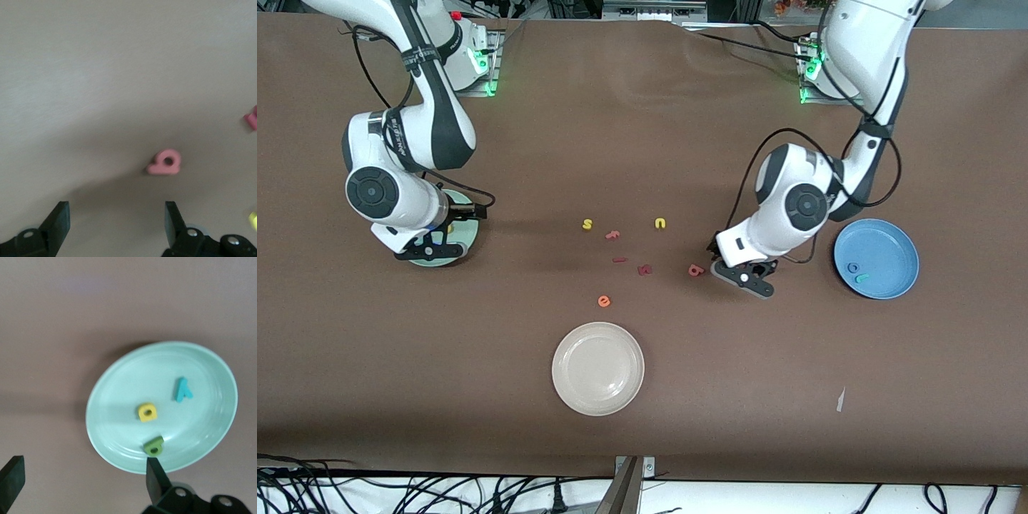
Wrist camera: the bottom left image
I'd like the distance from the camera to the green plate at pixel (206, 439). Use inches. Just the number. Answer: 11.8
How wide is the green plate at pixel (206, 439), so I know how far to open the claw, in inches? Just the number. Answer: 7.7
